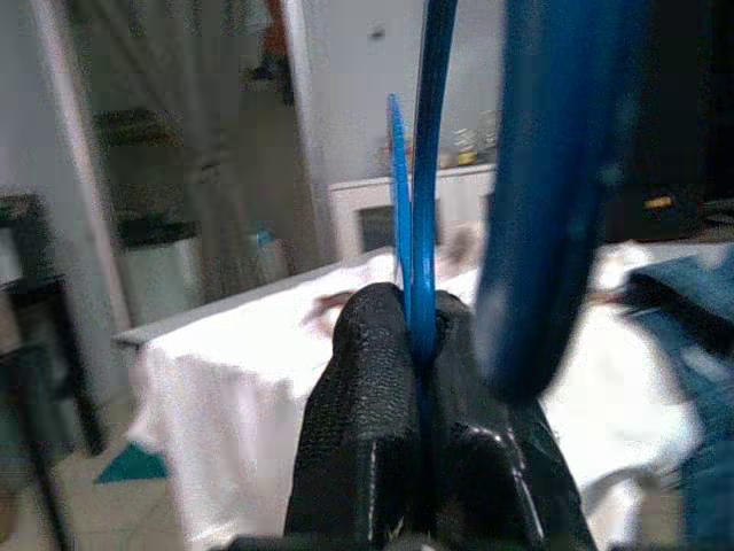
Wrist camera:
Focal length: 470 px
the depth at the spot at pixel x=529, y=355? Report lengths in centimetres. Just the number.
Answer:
6.1
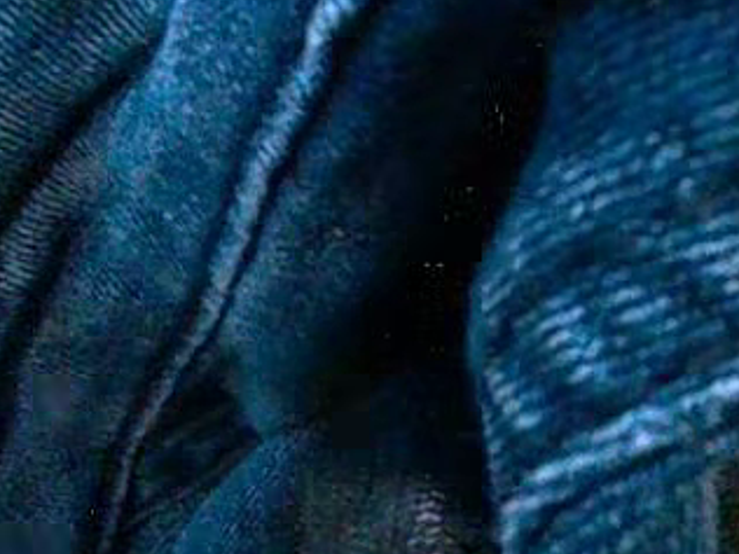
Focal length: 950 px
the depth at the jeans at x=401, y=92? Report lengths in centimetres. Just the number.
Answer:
5.8
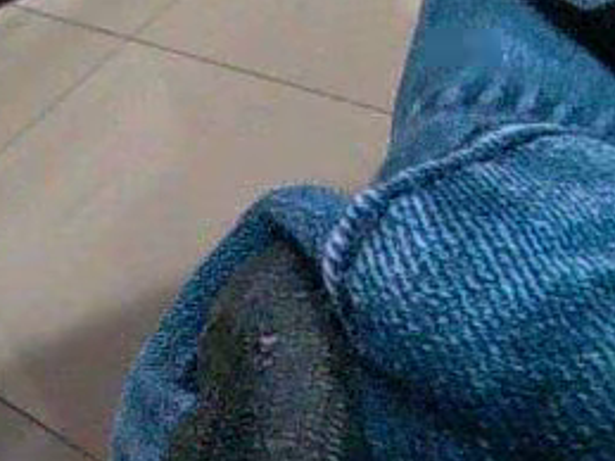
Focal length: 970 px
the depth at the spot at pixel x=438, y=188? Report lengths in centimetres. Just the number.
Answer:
7.0
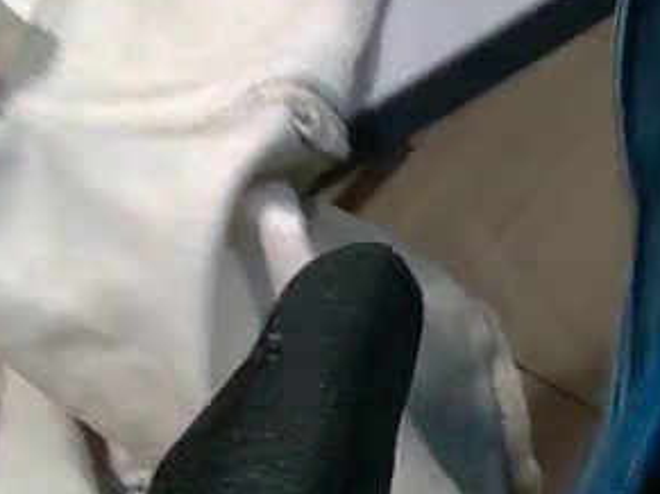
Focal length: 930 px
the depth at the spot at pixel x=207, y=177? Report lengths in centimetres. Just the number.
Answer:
23.1
